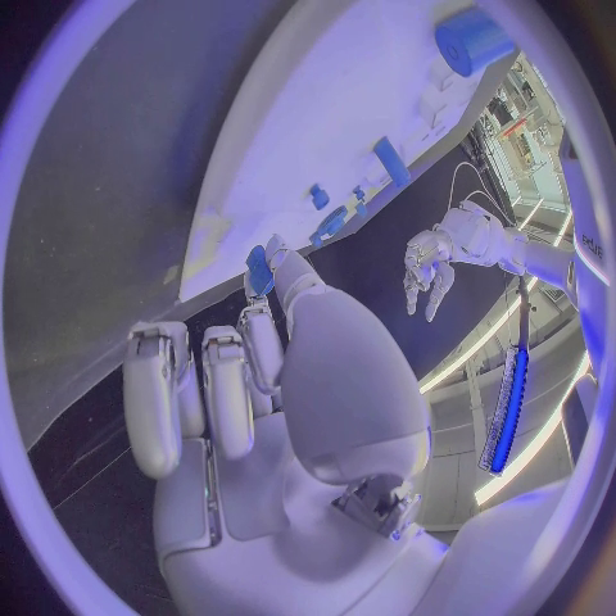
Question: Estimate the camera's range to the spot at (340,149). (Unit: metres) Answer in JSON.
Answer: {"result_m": 0.097}

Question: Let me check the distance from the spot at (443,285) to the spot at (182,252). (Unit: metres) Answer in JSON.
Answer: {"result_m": 0.370}

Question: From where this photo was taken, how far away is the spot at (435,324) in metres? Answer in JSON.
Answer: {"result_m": 1.069}

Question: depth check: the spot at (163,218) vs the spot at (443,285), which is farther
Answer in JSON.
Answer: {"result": "spot at (443,285)"}

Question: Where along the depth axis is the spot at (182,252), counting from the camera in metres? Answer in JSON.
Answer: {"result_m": 0.108}

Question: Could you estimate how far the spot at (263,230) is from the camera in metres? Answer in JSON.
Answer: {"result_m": 0.168}

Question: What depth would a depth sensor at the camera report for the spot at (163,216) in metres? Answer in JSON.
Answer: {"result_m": 0.071}

